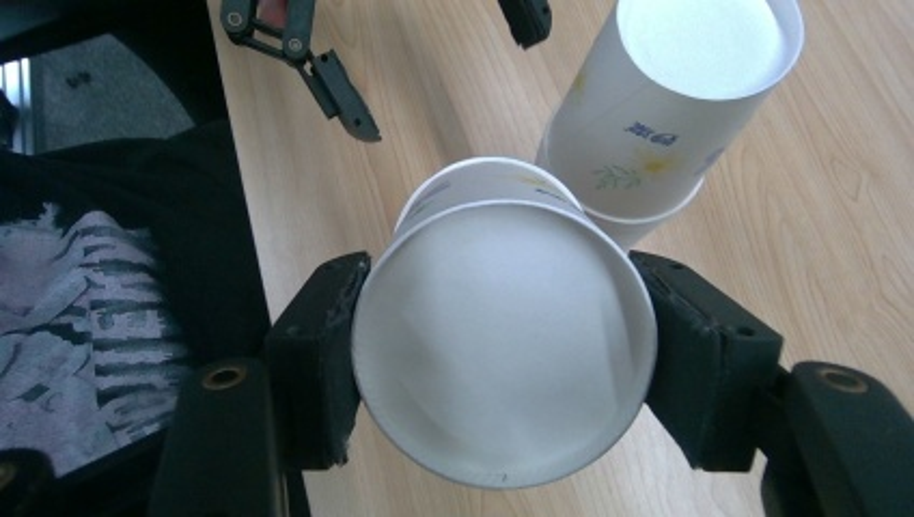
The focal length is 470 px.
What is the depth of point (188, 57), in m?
0.47
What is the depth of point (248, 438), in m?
0.06
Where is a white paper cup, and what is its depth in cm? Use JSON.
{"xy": [505, 326], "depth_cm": 8.1}
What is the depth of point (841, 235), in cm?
29.4
